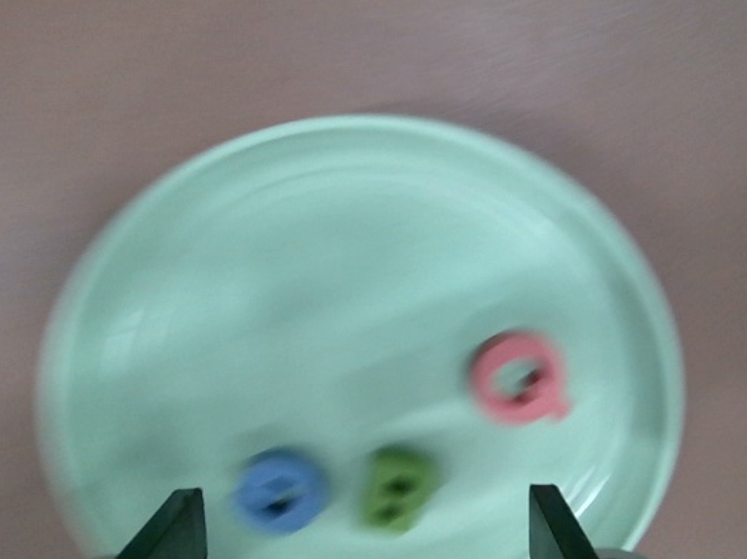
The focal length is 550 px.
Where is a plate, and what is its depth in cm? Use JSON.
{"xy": [302, 236], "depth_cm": 17.8}
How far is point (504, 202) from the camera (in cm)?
16.9
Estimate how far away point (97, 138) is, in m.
0.173
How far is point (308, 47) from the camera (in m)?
0.167
